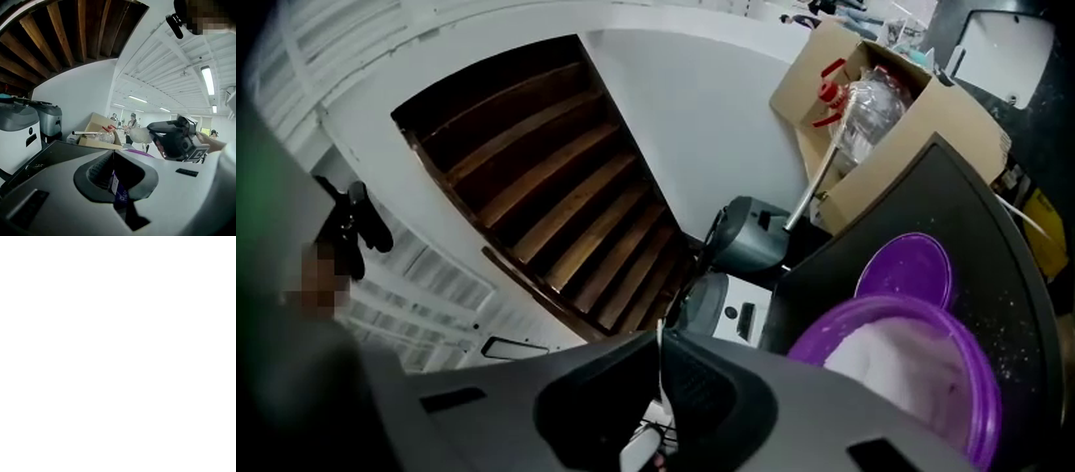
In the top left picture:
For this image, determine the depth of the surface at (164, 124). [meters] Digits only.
0.183
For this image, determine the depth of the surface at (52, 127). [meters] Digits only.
0.739
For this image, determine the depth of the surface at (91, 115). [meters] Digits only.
1.400
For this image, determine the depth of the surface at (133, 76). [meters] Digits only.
2.220
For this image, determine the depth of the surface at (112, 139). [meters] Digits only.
0.888
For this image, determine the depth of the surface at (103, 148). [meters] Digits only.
0.564
